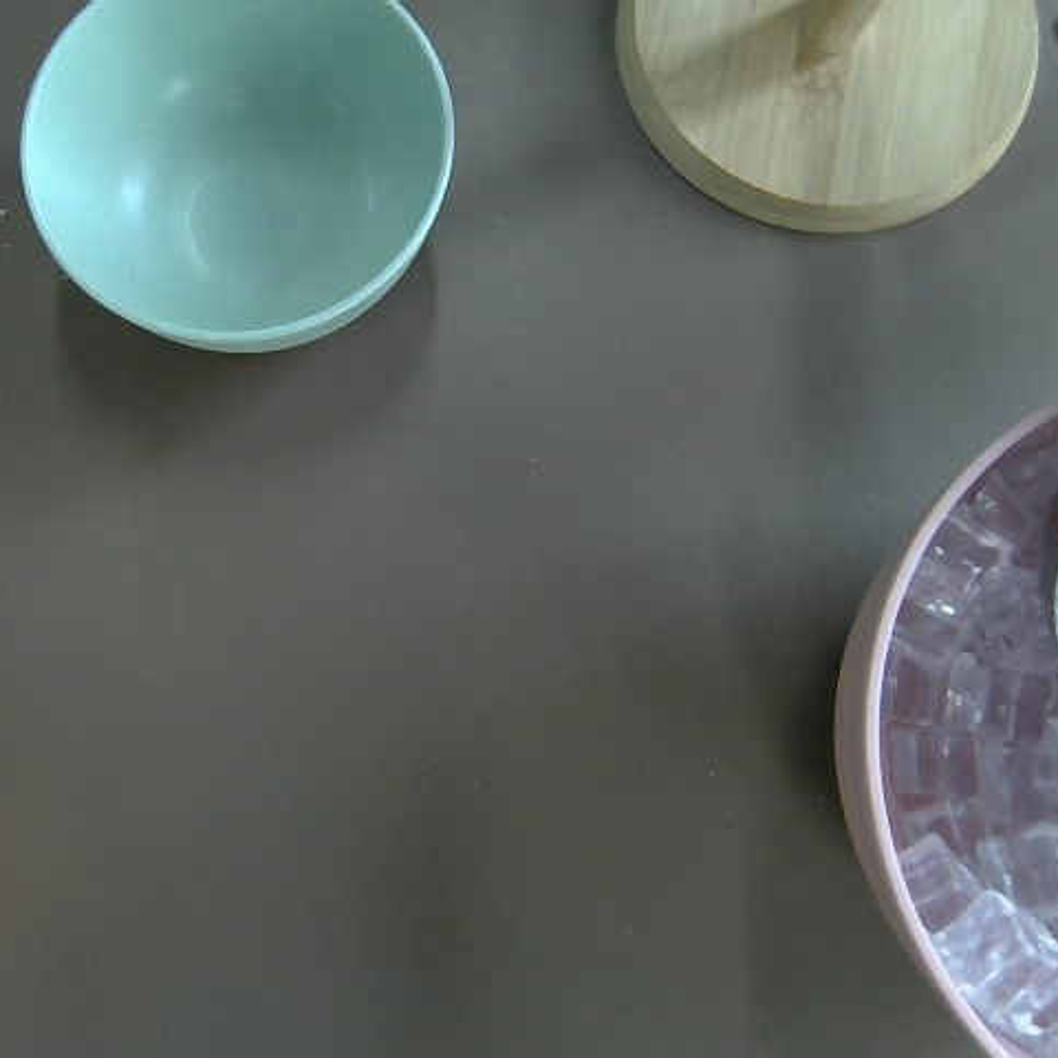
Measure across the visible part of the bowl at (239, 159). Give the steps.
Actual size ≈ 13.2 cm
Edges: (23, 176), (448, 176)
Size in pixels = 448 - 23 = 425 px
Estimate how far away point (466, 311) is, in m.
0.36
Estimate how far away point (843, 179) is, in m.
0.35
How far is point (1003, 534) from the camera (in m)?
0.28
